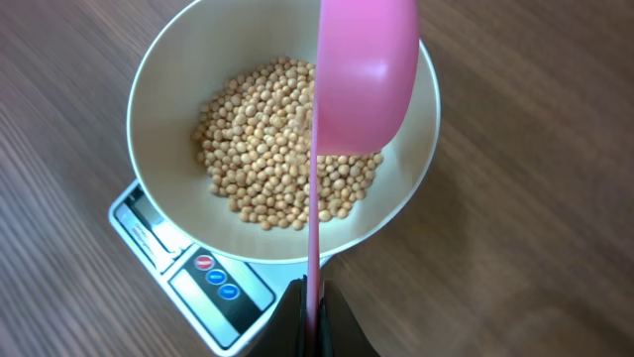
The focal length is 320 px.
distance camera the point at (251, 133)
21.6 cm.
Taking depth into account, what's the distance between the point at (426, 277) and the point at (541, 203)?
10.8 cm.
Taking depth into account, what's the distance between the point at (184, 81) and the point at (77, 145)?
15.4 cm.
